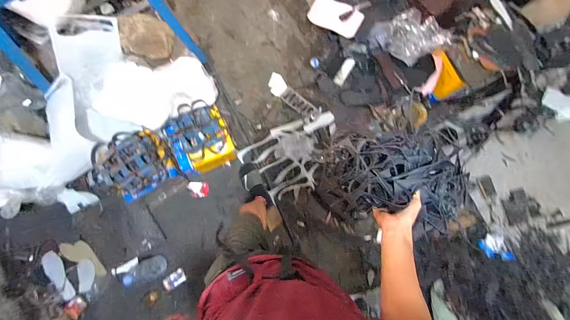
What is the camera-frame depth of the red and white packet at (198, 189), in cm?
138.7
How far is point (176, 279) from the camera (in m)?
1.304
